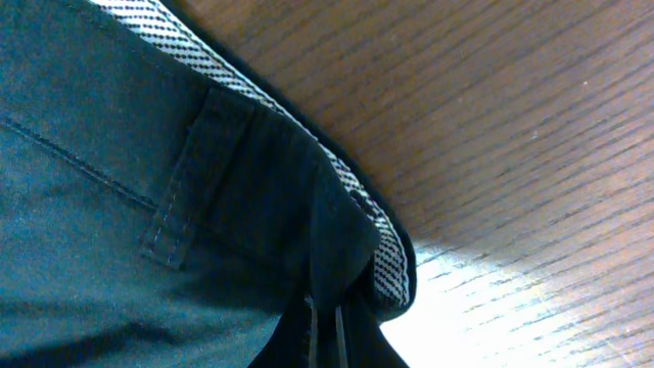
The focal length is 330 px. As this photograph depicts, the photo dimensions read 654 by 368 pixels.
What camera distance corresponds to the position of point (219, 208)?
0.096 meters

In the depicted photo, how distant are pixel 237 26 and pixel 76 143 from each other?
58 millimetres

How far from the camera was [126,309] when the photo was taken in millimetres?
108

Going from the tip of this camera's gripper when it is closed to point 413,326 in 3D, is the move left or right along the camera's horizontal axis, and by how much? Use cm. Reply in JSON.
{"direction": "right", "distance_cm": 2.8}

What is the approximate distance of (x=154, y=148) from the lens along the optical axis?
0.305 ft

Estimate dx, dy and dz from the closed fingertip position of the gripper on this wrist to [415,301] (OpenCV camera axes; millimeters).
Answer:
(28, 1, 4)

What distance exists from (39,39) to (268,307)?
0.098m

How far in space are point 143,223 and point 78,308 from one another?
0.042 m

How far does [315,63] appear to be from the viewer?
84 millimetres

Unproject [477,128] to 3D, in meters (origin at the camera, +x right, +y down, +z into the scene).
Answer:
(0.039, -0.014, 0.085)

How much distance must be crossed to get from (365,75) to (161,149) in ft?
0.195

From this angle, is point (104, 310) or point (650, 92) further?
point (104, 310)

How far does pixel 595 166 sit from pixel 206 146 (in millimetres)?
102

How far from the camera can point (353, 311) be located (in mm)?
75

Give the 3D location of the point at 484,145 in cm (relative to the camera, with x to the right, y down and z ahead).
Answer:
(4.2, -1.0, 8.5)

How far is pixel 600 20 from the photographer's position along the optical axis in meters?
0.075

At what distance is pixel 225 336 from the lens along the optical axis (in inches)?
4.23

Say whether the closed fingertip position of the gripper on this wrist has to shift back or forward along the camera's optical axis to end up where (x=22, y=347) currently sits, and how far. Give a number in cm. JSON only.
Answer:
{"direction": "forward", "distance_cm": 2.3}

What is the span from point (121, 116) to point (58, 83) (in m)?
0.019

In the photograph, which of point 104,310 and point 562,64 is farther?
point 104,310

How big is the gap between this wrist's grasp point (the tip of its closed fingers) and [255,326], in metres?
0.026

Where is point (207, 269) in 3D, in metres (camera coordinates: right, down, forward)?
(-0.036, 0.027, 0.101)

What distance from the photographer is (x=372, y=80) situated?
8.4cm

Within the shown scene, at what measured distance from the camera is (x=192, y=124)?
9.0 centimetres
